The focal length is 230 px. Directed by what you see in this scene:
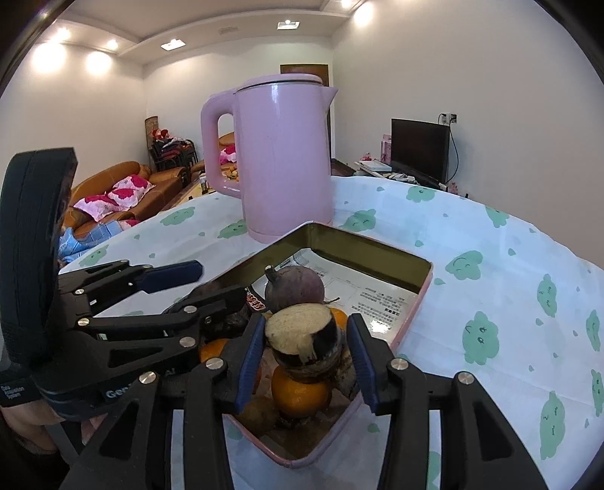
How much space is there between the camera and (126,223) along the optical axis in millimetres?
1125

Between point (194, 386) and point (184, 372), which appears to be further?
point (184, 372)

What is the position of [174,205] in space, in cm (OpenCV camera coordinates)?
(-96.2, -39.9, 148.6)

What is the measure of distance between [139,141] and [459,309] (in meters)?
4.564

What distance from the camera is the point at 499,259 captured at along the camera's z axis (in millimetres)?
240

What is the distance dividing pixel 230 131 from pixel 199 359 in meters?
4.208

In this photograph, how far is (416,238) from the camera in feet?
1.013

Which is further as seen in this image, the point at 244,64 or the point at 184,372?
the point at 244,64

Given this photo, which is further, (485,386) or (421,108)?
(421,108)

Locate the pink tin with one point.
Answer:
(411, 309)

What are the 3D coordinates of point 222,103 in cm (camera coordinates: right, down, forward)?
(-11.4, -21.7, 25.2)

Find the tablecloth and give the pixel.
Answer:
(490, 264)

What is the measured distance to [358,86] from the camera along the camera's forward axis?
246.7cm

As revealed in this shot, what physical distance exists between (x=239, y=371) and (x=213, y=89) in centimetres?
456.0

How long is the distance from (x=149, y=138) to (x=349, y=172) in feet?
11.638

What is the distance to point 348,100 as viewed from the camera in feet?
9.478

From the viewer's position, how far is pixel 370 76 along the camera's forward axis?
2.118 metres

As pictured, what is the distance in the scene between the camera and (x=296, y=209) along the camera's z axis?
0.302 m

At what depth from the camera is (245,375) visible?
2.95 inches
